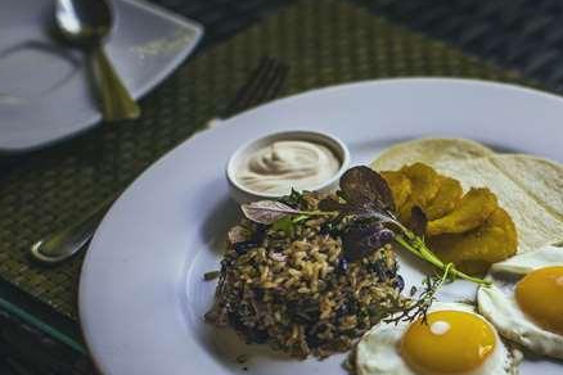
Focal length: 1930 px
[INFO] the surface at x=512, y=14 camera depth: 109 centimetres.
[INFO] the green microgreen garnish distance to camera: 88 centimetres.
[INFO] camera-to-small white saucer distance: 104 centimetres.
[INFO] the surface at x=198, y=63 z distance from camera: 104 centimetres.
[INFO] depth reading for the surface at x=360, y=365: 84 centimetres.
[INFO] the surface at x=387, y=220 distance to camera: 88 centimetres.
